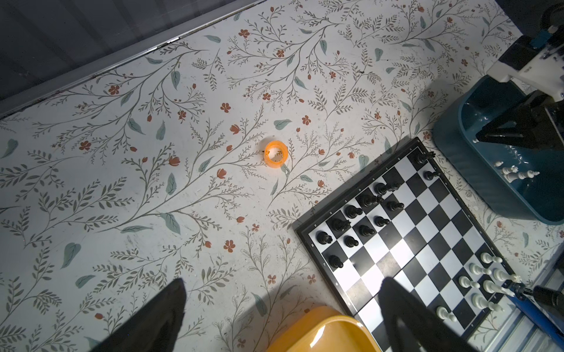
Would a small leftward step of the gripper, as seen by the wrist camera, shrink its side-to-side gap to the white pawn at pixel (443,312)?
No

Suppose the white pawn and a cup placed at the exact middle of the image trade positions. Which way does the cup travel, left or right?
Right

